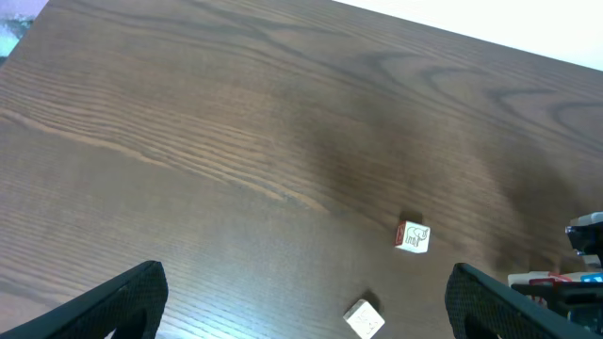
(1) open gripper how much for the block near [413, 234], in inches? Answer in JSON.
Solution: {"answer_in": 1.4}
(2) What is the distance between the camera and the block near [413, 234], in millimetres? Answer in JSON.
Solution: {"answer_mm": 364}
